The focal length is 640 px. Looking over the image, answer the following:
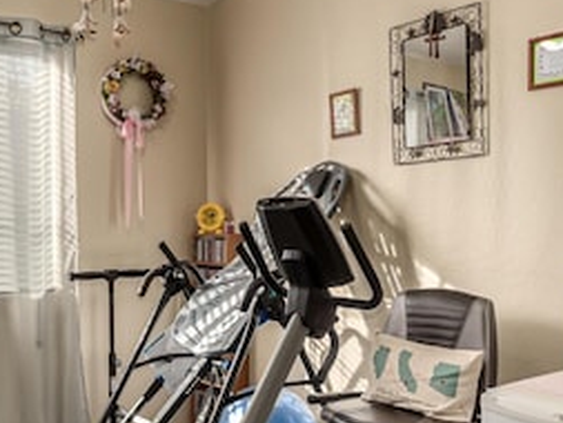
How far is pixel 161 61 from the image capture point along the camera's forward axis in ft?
12.5

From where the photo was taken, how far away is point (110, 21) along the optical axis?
3611 mm

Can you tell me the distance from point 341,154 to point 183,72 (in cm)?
125

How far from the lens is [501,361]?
266 centimetres

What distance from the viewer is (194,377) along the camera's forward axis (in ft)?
8.50

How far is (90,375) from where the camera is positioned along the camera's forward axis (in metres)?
3.50

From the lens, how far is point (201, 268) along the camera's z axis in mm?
3742

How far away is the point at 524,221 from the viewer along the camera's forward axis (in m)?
2.62

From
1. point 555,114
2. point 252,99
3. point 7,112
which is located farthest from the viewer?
point 252,99

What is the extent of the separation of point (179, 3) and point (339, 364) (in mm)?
2320

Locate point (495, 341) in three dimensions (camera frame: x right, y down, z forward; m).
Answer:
(0.77, 0.49, 2.51)

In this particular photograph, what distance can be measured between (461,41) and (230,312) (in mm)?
1487

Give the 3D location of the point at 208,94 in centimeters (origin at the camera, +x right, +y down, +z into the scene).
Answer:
(-48, -73, 404)

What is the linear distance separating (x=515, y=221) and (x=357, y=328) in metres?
0.94

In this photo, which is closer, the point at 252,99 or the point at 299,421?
the point at 299,421

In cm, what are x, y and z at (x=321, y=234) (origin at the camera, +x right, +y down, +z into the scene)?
(10, 7, 186)

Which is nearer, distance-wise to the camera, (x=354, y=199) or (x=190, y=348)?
(x=190, y=348)

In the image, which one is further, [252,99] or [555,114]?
[252,99]

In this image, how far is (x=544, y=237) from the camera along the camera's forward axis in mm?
2566

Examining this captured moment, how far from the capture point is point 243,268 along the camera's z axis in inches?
119

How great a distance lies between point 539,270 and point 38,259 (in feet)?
7.66

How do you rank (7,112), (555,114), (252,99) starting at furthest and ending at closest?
(252,99) → (7,112) → (555,114)

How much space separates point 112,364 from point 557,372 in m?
1.93
